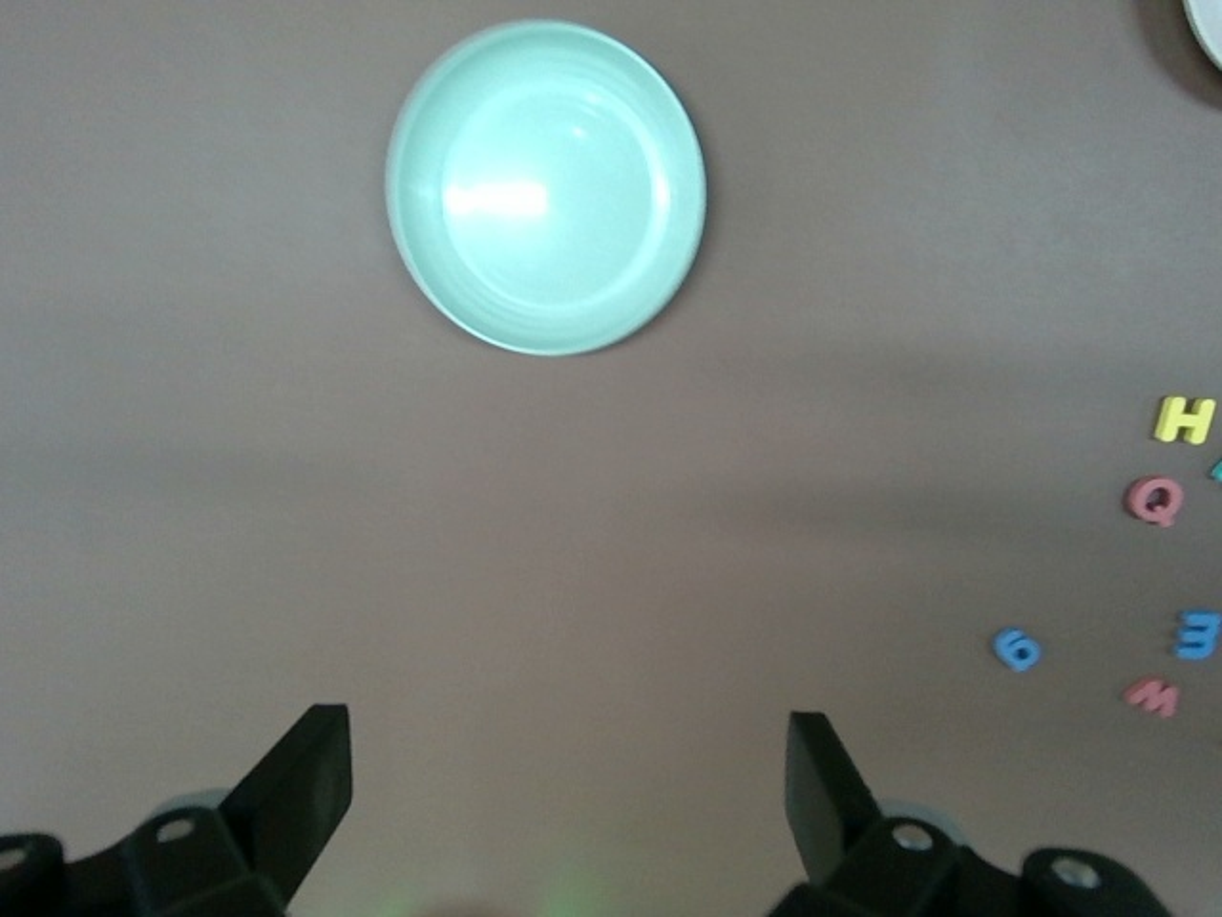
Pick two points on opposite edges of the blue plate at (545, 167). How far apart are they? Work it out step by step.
True size ≈ 20.2 cm
Opposite edges: (386, 188), (705, 188)
Apparent size = 705 - 386 = 319 px
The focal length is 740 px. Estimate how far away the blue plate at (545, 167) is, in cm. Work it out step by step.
Depth = focal length * true size / apparent size = 740 * 20.2 / 319 = 46.9 cm
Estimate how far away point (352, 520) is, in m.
0.558
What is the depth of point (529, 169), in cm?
48.3
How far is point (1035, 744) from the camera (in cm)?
58.6
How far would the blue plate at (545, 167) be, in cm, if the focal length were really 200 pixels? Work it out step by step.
Depth = focal length * true size / apparent size = 200 * 20.2 / 319 = 12.7 cm
